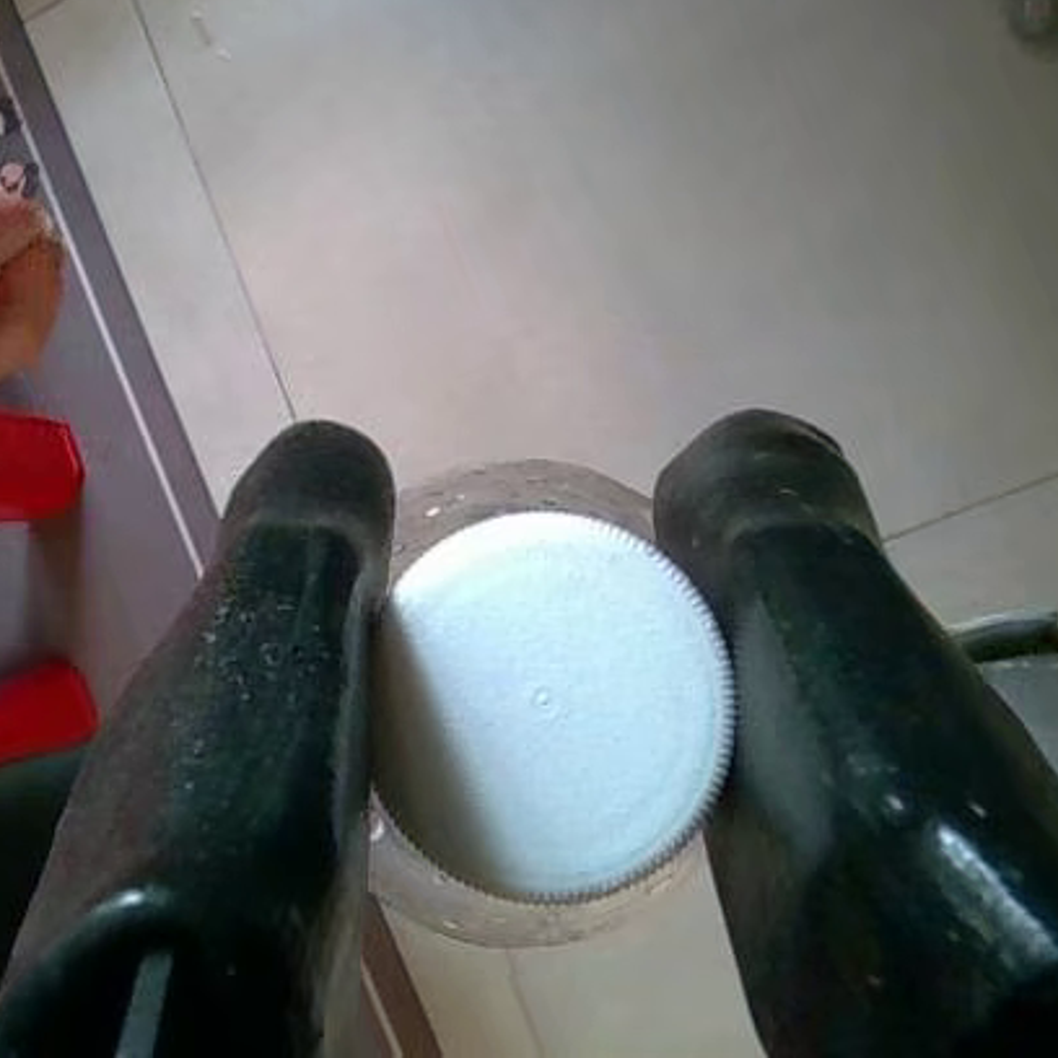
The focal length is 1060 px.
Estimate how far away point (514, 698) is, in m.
0.074
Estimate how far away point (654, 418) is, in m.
0.638
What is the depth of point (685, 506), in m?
0.089
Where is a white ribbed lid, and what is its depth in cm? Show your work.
Position in the image: (551, 657)
Endpoints: (553, 514), (553, 898)
Size in the image = 898 − 514 = 384 px
Actual size ≈ 2.6 cm
Depth = focal length × actual size ÷ size in the image = 1060 × 2.6 ÷ 384 = 7.2 cm
